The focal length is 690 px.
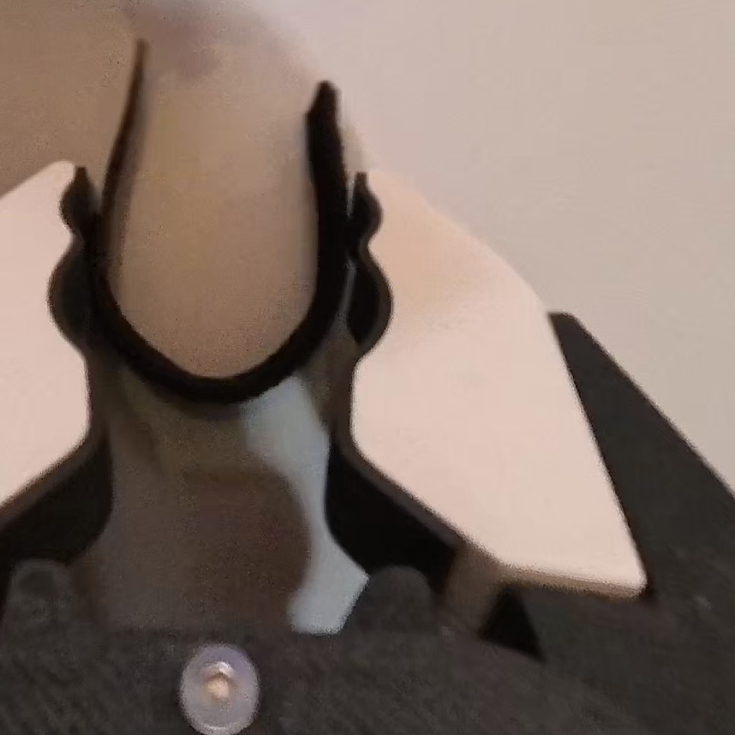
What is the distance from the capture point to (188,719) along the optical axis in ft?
0.18

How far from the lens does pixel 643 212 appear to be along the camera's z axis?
16.3 cm

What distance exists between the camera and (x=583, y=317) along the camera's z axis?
161 mm

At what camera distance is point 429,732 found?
5.7cm

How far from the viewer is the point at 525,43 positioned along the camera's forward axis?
0.15 m

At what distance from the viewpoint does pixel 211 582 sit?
0.15 metres

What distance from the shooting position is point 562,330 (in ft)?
0.32
